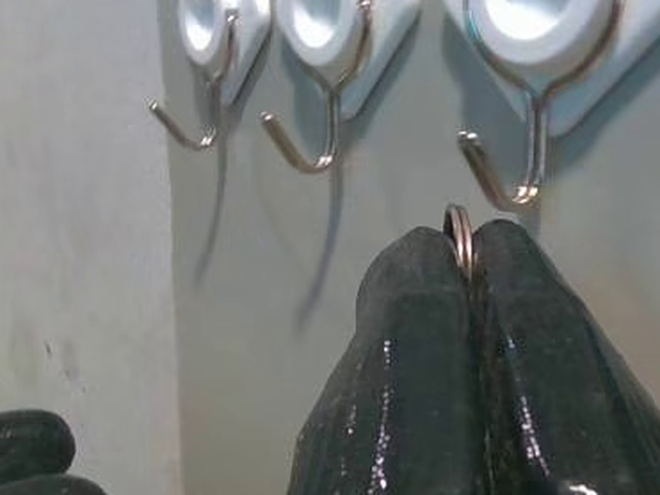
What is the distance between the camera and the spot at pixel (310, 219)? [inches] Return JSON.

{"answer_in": 7.4}

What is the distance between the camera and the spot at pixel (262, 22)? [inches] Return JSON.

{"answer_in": 7.5}

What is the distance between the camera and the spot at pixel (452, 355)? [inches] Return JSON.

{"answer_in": 2.6}

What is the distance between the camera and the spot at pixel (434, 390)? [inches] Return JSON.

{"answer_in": 2.5}

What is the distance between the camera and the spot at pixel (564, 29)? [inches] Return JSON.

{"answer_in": 4.3}

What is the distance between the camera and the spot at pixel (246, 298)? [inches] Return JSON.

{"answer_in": 8.9}

